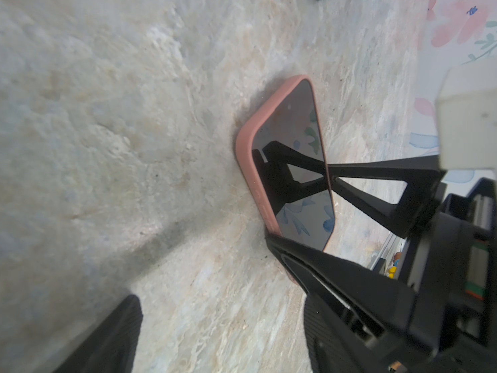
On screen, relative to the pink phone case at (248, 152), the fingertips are lower.
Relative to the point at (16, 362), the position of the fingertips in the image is higher.
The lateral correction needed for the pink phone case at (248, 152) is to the right.
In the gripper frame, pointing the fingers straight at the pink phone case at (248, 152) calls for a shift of 0.02m right and 0.05m up.
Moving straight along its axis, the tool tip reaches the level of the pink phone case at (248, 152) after 0.05m.
